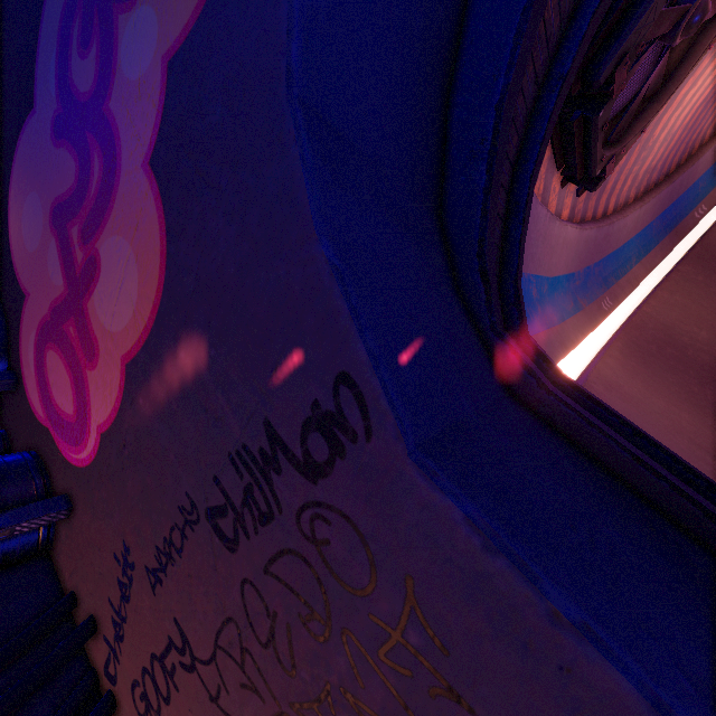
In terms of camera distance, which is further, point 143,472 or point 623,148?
point 623,148

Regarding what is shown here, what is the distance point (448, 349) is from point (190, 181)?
2.31 meters

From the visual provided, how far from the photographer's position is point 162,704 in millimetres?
3062

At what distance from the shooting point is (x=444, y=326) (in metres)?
3.09

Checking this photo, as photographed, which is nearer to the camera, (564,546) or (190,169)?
(564,546)

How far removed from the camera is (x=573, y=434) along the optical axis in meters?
3.57

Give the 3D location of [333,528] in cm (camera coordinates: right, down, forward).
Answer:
(-13, 95, 200)

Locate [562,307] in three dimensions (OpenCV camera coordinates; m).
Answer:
(7.04, -1.76, 12.35)

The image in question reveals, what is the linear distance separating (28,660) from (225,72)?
569 centimetres

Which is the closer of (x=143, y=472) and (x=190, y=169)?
(x=190, y=169)

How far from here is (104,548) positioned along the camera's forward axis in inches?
141

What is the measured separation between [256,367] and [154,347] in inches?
48.2

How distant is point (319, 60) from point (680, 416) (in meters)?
14.1

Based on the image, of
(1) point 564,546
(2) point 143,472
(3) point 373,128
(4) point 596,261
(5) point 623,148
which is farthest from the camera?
(4) point 596,261

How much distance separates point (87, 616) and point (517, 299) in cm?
690

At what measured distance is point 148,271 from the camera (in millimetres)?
2973

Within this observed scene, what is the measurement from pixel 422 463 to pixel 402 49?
3.53 meters

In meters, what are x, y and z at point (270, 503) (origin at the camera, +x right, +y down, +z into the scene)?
(-0.56, 0.93, 2.27)

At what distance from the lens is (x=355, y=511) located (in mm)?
1918

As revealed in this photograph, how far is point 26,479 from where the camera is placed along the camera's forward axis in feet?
13.8

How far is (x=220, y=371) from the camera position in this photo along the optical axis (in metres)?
2.50

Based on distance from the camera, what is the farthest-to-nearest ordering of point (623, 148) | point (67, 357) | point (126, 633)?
point (623, 148)
point (67, 357)
point (126, 633)

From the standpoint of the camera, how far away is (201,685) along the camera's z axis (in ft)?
8.99
